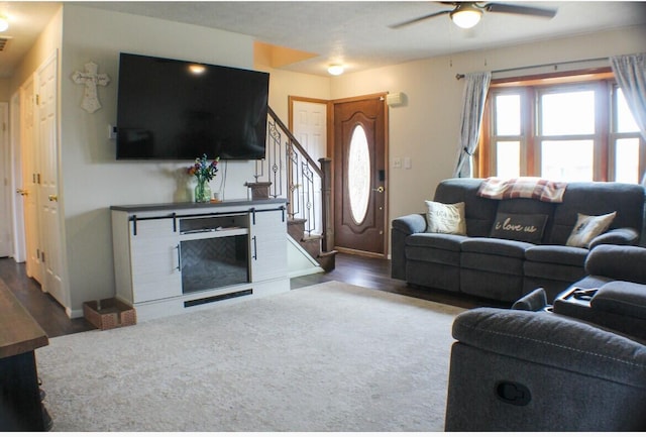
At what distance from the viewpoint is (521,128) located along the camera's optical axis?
5.20 m

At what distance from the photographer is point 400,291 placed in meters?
4.59

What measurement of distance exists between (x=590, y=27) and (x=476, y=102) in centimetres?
121

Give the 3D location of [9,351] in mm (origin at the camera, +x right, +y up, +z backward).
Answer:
(-1010, -430, -1633)

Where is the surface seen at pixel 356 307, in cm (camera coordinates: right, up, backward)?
(27, -71, -405)

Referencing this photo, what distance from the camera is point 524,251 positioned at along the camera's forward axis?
3916mm

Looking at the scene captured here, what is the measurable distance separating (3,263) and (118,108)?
3731 millimetres

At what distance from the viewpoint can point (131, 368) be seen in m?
2.86

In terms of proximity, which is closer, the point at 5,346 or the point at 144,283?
the point at 5,346

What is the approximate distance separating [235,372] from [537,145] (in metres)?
3.89

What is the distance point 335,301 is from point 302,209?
7.82 feet

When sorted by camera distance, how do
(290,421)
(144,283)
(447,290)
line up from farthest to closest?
(447,290) > (144,283) > (290,421)

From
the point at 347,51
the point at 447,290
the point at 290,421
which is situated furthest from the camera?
the point at 347,51

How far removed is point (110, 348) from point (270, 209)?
181 centimetres

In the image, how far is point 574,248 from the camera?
12.3 ft

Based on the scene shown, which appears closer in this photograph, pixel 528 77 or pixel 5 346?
pixel 5 346

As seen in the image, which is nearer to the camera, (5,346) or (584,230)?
(5,346)

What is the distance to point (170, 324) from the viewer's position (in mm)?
3689

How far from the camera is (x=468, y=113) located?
17.5 ft

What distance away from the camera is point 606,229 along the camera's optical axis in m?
3.91

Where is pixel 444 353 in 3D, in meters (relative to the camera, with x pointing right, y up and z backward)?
(0.72, -0.80, -3.01)

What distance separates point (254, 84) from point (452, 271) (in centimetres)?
242

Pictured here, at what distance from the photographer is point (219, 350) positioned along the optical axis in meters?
3.13
